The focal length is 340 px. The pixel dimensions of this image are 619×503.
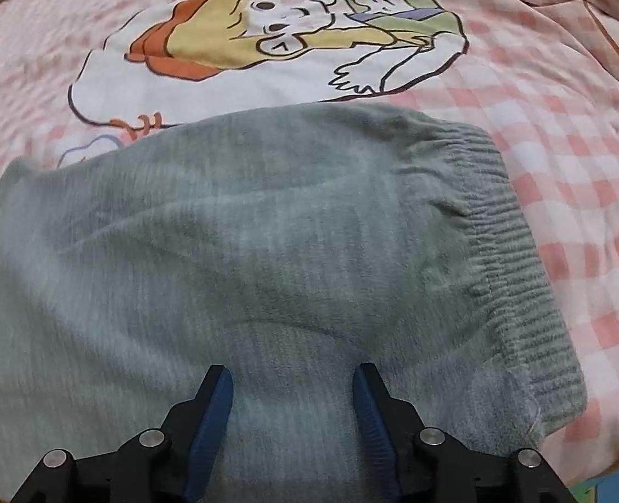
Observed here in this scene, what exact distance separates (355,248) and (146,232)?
2.95 inches

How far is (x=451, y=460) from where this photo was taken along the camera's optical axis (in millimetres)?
61

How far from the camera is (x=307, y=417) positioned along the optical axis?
9.2 cm

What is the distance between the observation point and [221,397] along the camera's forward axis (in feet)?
0.294

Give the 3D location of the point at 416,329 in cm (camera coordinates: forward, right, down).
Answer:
(9.1, 3.1, 2.2)

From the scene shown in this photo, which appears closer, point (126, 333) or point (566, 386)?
point (566, 386)

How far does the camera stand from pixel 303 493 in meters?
0.082

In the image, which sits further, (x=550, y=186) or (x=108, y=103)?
(x=108, y=103)

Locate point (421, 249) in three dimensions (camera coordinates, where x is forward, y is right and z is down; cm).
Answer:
(10.0, 3.4, -0.1)

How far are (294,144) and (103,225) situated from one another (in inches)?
3.25

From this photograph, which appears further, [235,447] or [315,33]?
[315,33]

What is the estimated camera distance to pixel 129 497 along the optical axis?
0.152 ft

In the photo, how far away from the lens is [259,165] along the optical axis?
0.122 meters

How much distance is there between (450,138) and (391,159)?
0.086 feet

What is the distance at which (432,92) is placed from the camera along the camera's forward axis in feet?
0.531

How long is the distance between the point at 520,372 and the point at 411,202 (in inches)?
2.49

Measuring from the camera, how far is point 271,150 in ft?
0.407

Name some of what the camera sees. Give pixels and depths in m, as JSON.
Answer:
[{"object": "waistband", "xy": [507, 259], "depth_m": 0.094}]
